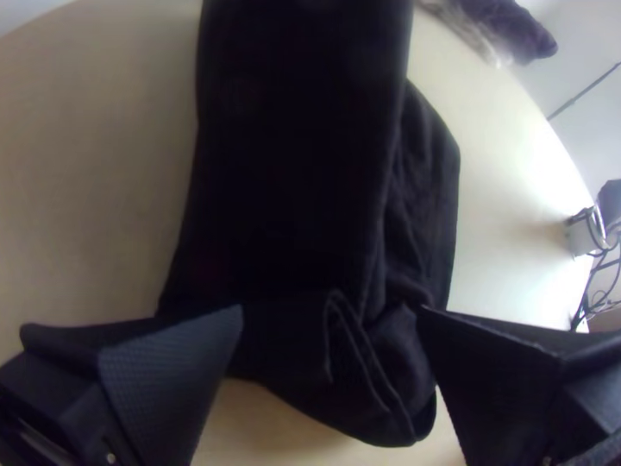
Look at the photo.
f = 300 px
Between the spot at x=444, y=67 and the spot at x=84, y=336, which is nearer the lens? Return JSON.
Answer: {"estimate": "spot at x=84, y=336"}
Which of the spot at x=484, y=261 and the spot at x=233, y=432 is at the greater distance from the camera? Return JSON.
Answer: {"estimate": "spot at x=484, y=261"}
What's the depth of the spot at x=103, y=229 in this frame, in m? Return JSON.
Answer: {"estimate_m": 0.167}
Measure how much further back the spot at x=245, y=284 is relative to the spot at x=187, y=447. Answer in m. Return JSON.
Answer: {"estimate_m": 0.109}
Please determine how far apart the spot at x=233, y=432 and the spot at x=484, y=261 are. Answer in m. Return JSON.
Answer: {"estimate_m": 0.270}
